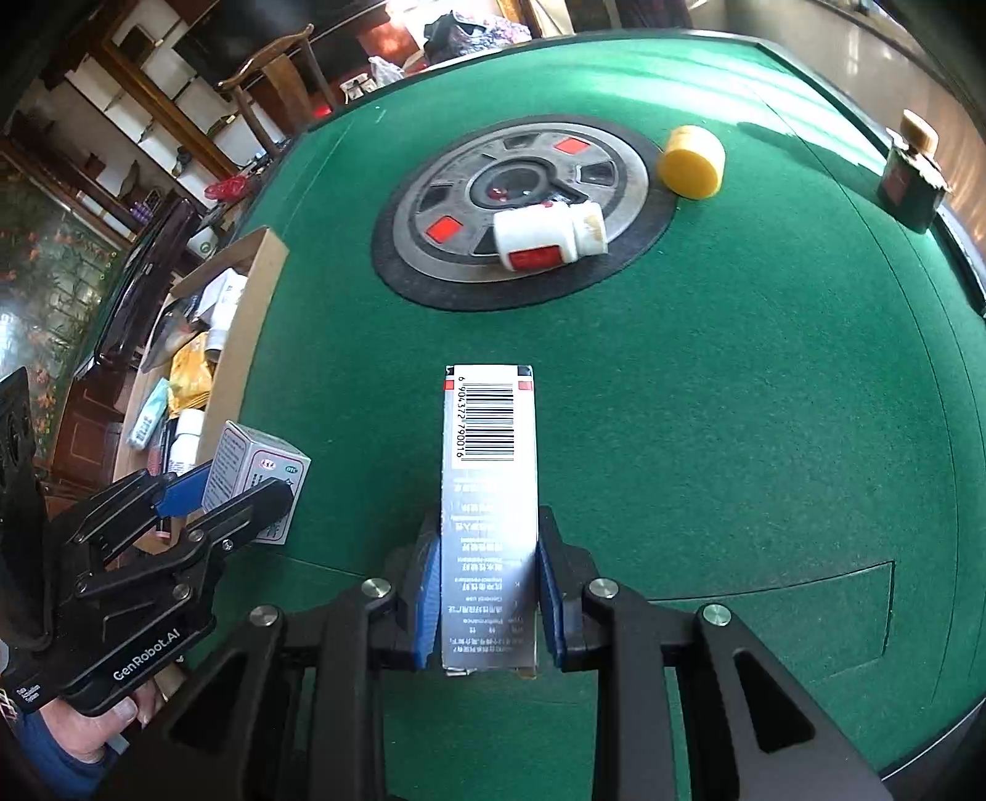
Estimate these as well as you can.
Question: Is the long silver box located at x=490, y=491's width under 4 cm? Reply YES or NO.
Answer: YES

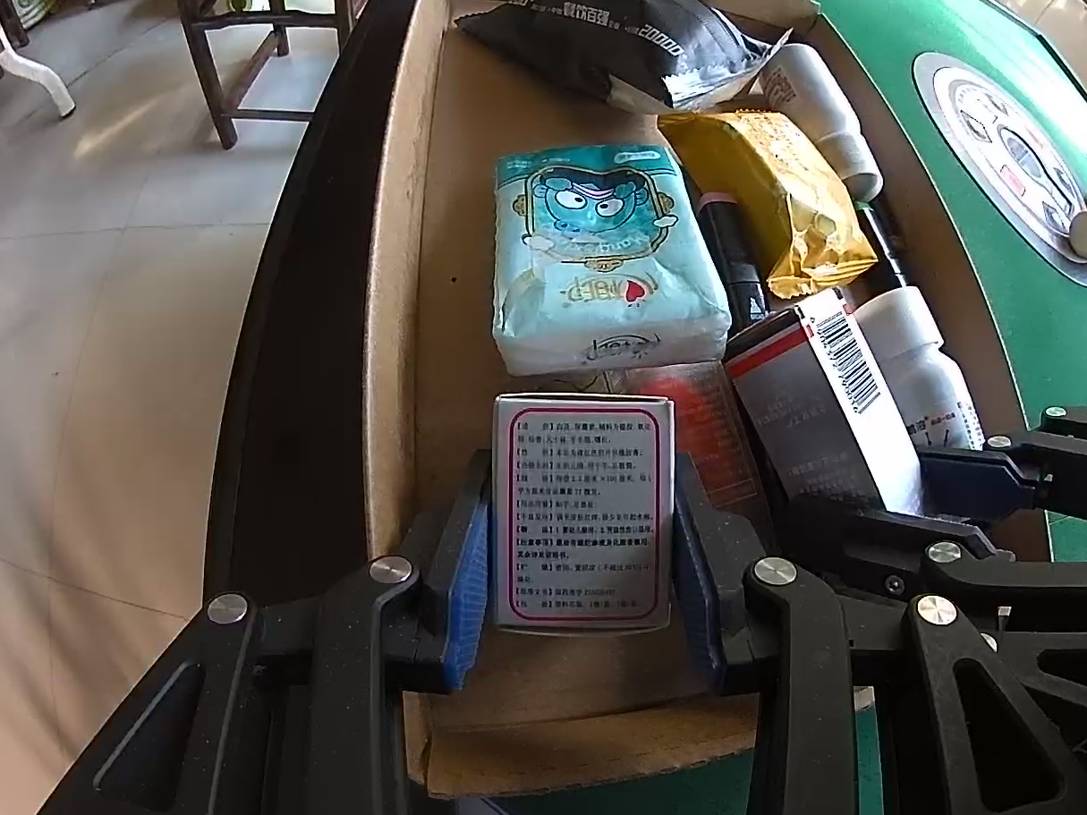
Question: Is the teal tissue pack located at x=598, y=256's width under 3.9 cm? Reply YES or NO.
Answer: NO

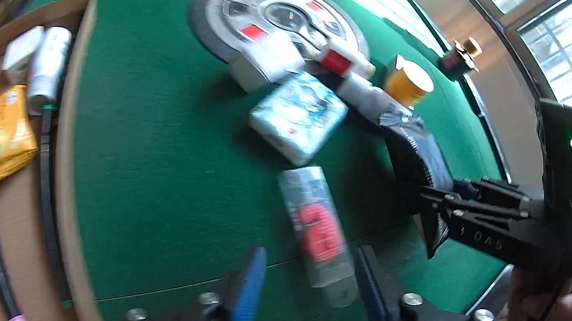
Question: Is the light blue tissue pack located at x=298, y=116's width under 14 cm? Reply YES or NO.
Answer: YES

